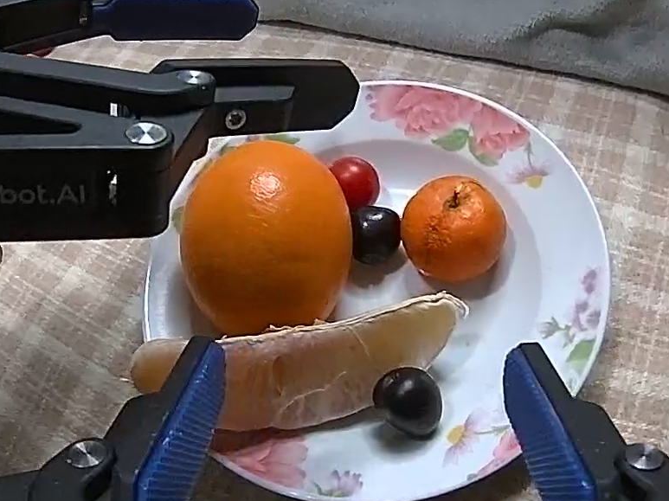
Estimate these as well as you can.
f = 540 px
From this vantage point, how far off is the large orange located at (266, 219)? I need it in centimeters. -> 16.8 centimeters
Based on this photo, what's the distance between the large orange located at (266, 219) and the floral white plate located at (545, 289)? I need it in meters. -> 0.103 meters
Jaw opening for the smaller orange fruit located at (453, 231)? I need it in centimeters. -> 3.9 centimeters
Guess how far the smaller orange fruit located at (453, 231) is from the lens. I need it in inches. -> 7.5 inches
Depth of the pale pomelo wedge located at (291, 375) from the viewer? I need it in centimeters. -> 16.5 centimeters
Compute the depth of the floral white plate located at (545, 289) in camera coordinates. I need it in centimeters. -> 18.7 centimeters
